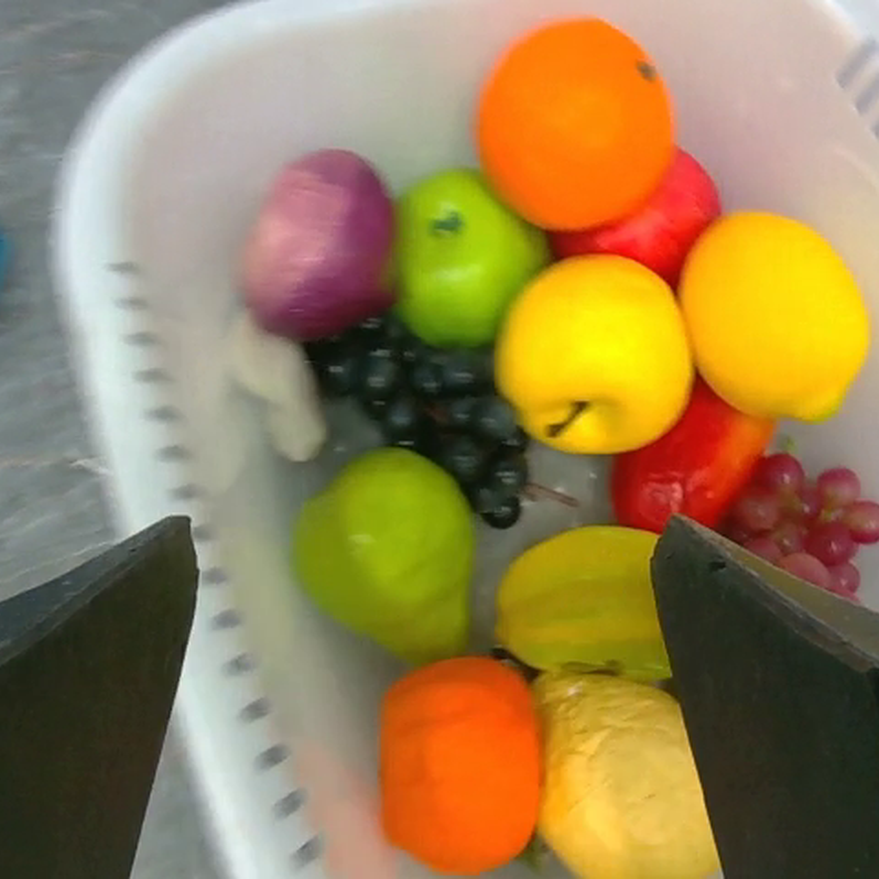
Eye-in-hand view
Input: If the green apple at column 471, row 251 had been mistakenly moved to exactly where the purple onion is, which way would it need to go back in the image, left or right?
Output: right
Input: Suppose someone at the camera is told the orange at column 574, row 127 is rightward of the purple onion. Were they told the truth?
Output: yes
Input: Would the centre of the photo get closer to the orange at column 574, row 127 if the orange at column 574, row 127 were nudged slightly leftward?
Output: yes
